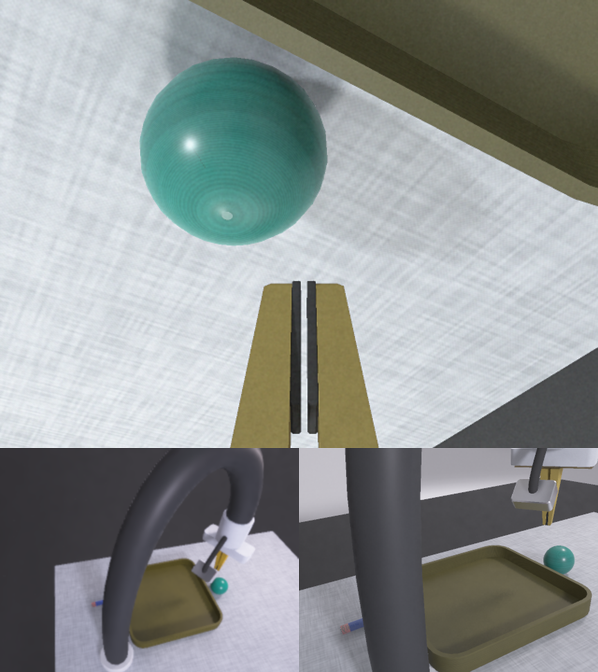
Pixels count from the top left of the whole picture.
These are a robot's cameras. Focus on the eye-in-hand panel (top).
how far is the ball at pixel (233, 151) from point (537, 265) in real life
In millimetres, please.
174 millimetres

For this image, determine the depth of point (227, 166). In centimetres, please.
15.0 centimetres

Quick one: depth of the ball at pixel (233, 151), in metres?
0.150 metres

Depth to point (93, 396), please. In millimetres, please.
338 millimetres

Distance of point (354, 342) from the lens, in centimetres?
8.8 centimetres

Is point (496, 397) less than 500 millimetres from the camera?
Yes

